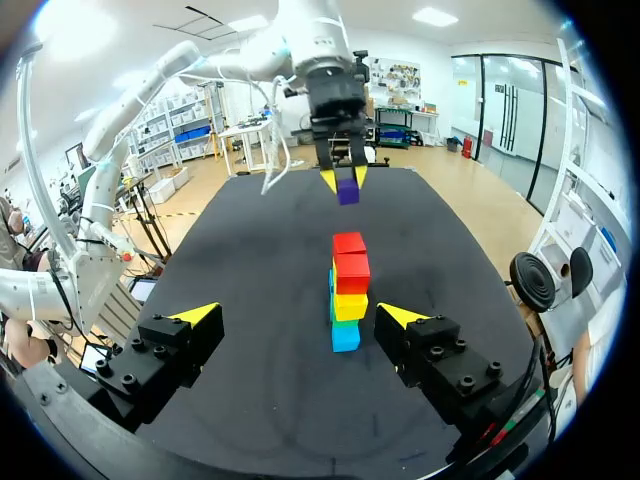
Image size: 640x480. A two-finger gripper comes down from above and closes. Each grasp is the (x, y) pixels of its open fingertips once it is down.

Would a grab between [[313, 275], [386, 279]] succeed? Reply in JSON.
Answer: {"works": true}

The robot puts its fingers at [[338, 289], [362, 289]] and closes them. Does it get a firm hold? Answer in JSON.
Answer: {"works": false, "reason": "too_narrow"}

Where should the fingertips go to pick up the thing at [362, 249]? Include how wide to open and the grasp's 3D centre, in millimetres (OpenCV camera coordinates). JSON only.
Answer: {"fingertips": [[324, 277], [374, 275]], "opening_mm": 55, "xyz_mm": [46, 47, 223]}

